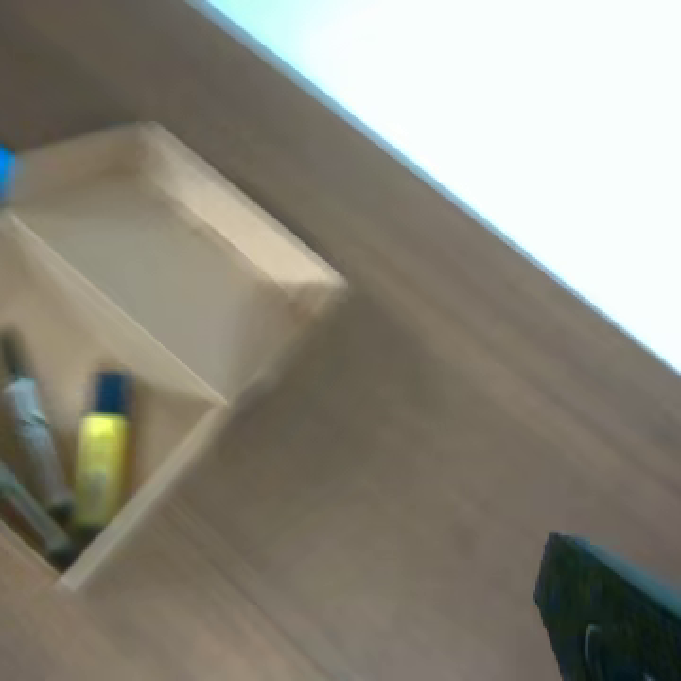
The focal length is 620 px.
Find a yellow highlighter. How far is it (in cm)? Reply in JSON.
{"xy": [103, 424], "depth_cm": 43.3}
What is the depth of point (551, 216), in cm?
54.5
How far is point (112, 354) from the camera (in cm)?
45.9
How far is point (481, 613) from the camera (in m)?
0.45
